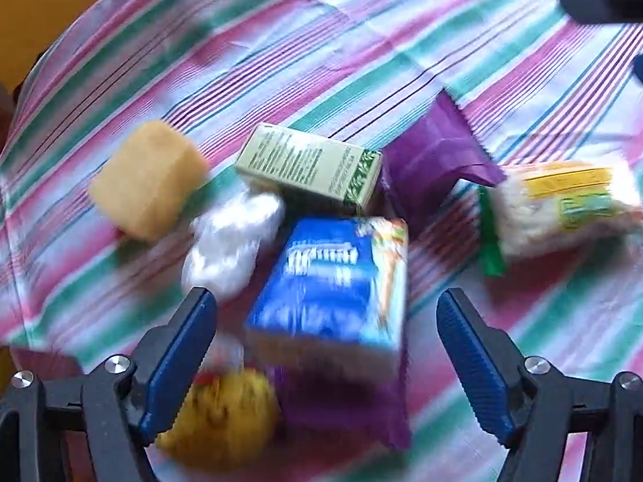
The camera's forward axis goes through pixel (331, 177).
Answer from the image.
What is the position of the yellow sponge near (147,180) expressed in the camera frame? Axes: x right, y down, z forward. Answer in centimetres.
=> (-9.6, -0.7, 17.7)
